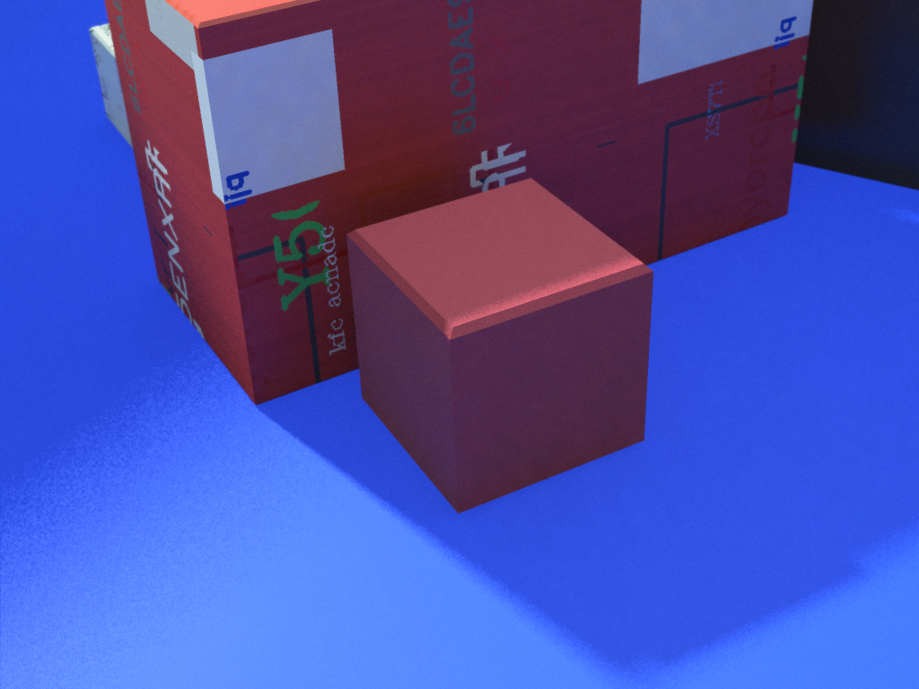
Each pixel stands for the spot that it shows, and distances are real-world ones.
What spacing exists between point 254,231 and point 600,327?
0.250 feet

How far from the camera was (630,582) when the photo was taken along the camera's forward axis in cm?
25.6

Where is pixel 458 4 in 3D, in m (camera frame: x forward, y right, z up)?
(0.282, 0.000, 0.072)

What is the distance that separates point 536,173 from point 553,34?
0.03m

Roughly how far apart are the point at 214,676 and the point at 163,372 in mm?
98

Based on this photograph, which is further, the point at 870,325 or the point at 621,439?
the point at 870,325

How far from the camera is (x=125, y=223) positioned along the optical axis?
0.38 m

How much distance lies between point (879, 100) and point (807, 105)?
0.83 inches

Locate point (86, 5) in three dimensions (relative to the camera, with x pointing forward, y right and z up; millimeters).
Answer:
(525, -146, 133)

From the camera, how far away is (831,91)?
0.38 metres

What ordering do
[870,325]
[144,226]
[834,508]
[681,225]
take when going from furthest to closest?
[144,226] → [681,225] → [870,325] → [834,508]

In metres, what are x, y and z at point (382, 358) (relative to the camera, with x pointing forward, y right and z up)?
(0.284, -0.016, -0.003)

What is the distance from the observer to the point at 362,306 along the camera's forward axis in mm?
286

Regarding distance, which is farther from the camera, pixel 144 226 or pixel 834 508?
pixel 144 226

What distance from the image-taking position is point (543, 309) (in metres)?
0.26

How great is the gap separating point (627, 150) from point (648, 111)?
0.01 m

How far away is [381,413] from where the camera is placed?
296 millimetres

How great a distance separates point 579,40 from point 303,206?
0.242ft

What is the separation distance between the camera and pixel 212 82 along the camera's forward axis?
0.857 ft

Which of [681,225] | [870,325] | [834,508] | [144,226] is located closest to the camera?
[834,508]

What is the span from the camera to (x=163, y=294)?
0.35 metres

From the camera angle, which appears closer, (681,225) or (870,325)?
(870,325)

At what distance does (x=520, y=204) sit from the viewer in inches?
11.27
